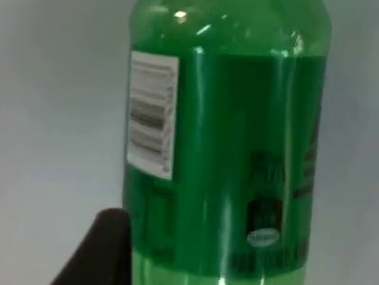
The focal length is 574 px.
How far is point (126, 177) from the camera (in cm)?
18.5
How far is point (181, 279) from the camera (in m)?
0.17
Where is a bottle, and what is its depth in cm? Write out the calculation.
Position in the image: (228, 133)
Opposite edges: (129, 72), (324, 80)
Size in the image = sqrt((324 - 129)^2 + (80 - 72)^2) = 195 px
True size: about 5.8 cm
Distance = focal length * true size / size in the image = 574 * 5.8 / 195 = 17.1 cm
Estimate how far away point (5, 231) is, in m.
0.22
